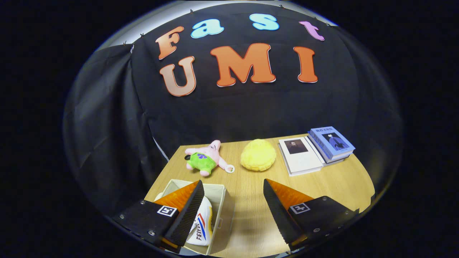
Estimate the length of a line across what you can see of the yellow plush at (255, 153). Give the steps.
True size: about 15.2 cm
Edge pixels: (242, 149), (275, 161)
Size in pixels = sqrt((275 - 242)^2 + (161 - 149)^2) = 35 px
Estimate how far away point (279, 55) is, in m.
0.525
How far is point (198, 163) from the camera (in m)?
0.483
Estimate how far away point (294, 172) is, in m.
0.418
